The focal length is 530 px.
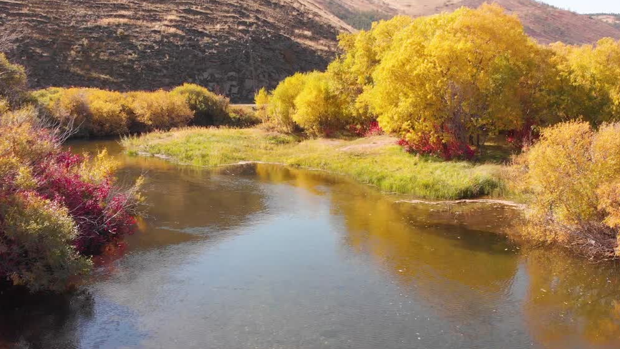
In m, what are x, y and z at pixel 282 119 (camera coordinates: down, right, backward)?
(-5.32, -2.66, -51.52)

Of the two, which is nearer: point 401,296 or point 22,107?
point 401,296

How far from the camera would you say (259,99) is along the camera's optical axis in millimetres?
58234

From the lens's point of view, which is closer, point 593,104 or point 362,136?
point 593,104

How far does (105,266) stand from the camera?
1691 centimetres

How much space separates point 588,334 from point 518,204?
12349 millimetres

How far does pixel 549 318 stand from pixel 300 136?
3701 cm

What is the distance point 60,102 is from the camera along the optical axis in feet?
159

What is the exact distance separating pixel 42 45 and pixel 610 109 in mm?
63792

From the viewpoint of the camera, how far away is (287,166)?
1492 inches

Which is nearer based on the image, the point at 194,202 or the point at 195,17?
the point at 194,202

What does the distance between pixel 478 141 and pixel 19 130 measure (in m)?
26.7

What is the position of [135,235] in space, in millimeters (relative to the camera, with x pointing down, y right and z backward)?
(2362, -6739, -20320)

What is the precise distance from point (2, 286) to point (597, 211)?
18.4 m

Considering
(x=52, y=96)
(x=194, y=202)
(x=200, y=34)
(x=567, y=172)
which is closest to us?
(x=567, y=172)

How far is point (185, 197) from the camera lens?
26.8m

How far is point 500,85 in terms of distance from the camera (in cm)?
3137

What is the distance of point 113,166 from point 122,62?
52660 mm

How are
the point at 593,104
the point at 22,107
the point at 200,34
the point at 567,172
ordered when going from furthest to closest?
the point at 200,34 > the point at 22,107 > the point at 593,104 > the point at 567,172

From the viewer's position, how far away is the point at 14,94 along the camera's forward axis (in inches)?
1668

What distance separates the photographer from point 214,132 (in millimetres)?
48438

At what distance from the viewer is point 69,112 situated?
158 feet

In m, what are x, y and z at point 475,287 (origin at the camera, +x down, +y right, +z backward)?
(3.40, 5.00, -15.79)
